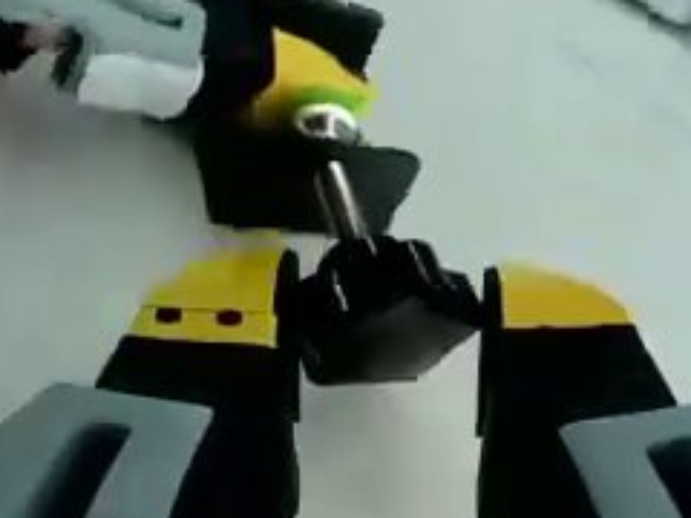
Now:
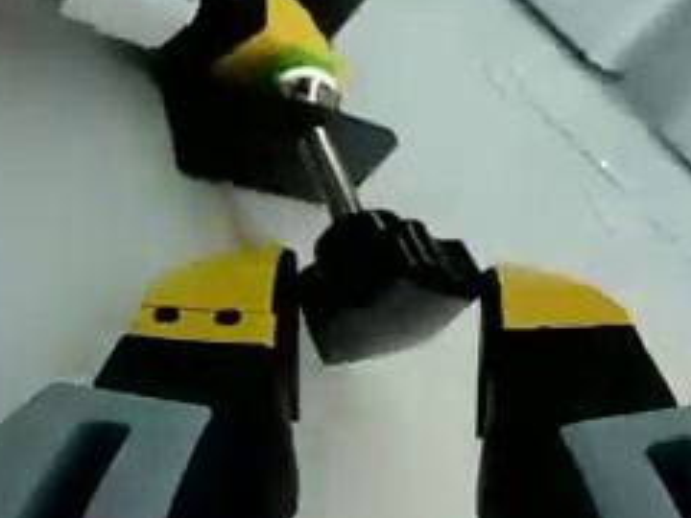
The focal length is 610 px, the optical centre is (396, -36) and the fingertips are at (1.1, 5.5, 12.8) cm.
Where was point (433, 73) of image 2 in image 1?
[499, 72]
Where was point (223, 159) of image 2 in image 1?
[253, 206]
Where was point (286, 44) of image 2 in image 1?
[304, 85]
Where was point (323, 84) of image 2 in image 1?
[339, 119]
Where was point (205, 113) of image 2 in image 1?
[235, 165]
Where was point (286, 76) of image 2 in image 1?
[304, 116]
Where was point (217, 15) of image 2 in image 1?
[225, 75]
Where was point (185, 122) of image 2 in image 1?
[215, 176]
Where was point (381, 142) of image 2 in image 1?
[405, 166]
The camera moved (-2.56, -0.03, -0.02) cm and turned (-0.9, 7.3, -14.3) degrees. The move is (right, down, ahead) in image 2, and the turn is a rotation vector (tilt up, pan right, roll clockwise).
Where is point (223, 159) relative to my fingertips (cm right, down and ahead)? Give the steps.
In image 1: (253, 206)
Lens distortion: large, but it mostly cancels out here
With the camera's turn undone = (253, 206) rotated by (0.9, -7.3, 14.3) degrees = (112, 151)
Disparity in x = 112 - 223 = -111 px
Pixels from centre = 112 - 396 = -284 px
Depth = (focal length × move right - pixels from centre × move ahead) / disparity = (610 × (-2.56) - (-284) × (-0.02)) / (-111) = (-1561.6 - 5.68) / (-111) = -1567.28 / (-111) = 14.1 cm
Right of the camera ≈ -4.3 cm
Down from the camera ≈ 4.8 cm
Offset = (right, down, depth) - fingertips = (-4.3, 4.8, 14.1) - (1.1, 5.5, 12.8) = (-5.4, -0.7, 1.3) cm
Between the fingers? no
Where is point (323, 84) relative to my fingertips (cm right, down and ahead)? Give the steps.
In image 1: (339, 119)
Lens distortion: small
With the camera's turn undone = (339, 119) rotated by (0.9, -7.3, 14.3) degrees = (224, 84)
Disparity in x = 224 - 323 = -99 px
Pixels from centre = 224 - 396 = -172 px
Depth = (focal length × move right - pixels from centre × move ahead) / disparity = (610 × (-2.56) - (-172) × (-0.02)) / (-99) = (-1561.6 - 3.44) / (-99) = -1565.04 / (-99) = 15.8 cm
Right of the camera = (x - centre x) × depth / focal length = (323 - 396) × 15.8 / 610 = -1.9 cm
Down from the camera = (y - centre y) × depth / focal length = (84 - (-36)) × 15.8 / 610 = 3.1 cm
Offset = (right, down, depth) - fingertips = (-1.9, 3.1, 15.8) - (1.1, 5.5, 12.8) = (-3.0, -2.4, 3.0) cm
Between the fingers? no
